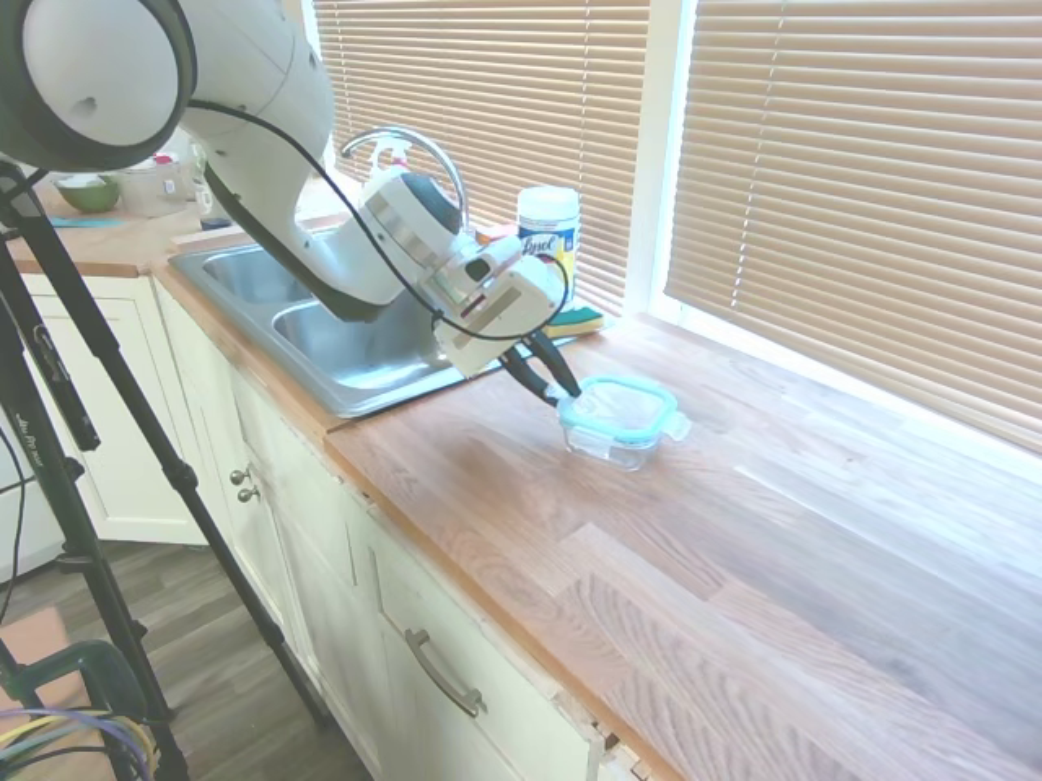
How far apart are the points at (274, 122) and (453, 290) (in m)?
0.316
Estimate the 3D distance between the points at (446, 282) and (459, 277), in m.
0.019
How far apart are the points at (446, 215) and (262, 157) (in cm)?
21.7
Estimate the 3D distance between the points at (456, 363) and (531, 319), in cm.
14.9
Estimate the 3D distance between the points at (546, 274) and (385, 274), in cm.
18.2
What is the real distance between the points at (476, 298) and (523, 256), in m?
0.077
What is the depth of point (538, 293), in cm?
72.2
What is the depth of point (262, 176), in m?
0.503
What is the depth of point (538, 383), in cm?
81.8
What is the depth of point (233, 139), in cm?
46.4
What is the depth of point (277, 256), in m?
0.589
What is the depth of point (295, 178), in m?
0.522
